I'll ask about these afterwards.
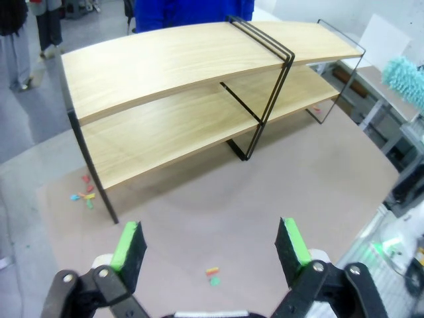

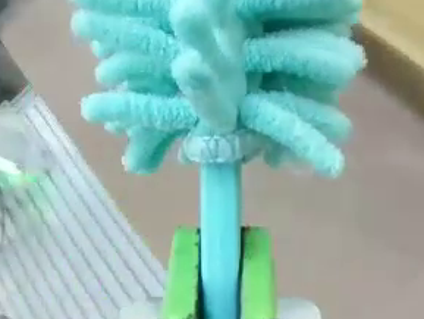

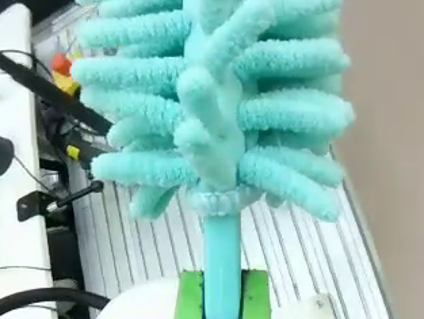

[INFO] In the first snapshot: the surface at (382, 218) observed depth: 0.843 m
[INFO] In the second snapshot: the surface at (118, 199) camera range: 0.821 m
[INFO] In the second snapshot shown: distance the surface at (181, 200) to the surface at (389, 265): 0.316 m
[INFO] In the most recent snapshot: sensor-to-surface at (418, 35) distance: 0.594 m
